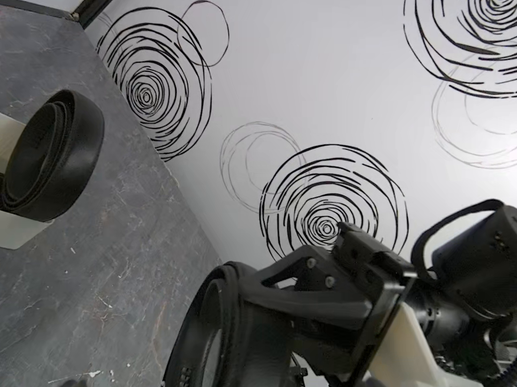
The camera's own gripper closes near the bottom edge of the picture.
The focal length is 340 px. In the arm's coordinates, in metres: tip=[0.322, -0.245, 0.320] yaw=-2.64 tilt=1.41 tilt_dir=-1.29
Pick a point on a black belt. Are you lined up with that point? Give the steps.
Black belt: at (54, 158)
Spot straight below the gripper: left of the image
Gap right in the image: about -0.023 m, after correcting for the viewing angle (in raw pixels, the point is right of the landing spot)
Gap up in the image: about 0.225 m
Image right, in the arm's axes = (cos(yaw), sin(yaw)) = (cos(-2.64), sin(-2.64)) = (-0.877, -0.481)
Image up, in the arm's axes = (-sin(yaw), cos(yaw)) = (0.481, -0.877)
Move = gap right * image right + gap up * image up = -0.023 * (-0.877, -0.481) + 0.225 * (0.481, -0.877) = (0.128, -0.186) m
Target = tip + move = (0.322, -0.245) + (0.128, -0.186) = (0.450, -0.431) m
Length of the move = sqrt(0.128^2 + (-0.186)^2) = 0.226 m
Lined up (within 0.02 m)? 0.226 >= 0.02, so no
